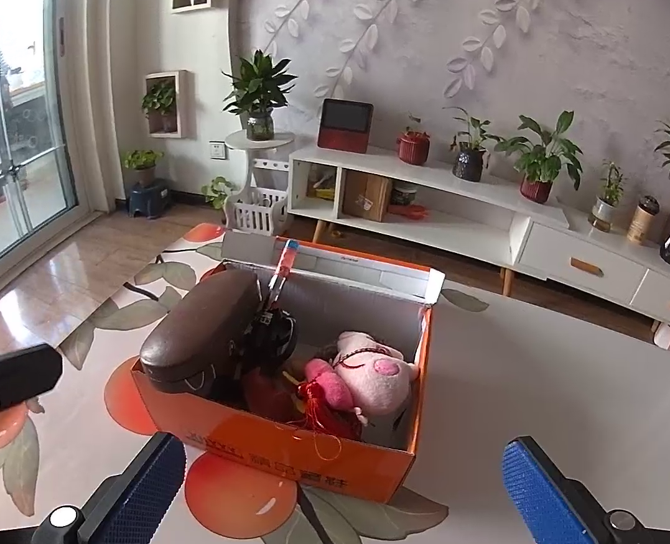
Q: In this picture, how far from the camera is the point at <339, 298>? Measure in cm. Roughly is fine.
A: 39
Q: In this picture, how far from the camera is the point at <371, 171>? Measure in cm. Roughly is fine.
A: 127
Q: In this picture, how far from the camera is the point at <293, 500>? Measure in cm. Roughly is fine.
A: 28
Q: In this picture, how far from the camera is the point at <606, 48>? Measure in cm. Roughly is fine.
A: 94
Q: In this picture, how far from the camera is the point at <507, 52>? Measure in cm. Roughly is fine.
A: 111
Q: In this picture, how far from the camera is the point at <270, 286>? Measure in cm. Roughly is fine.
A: 37
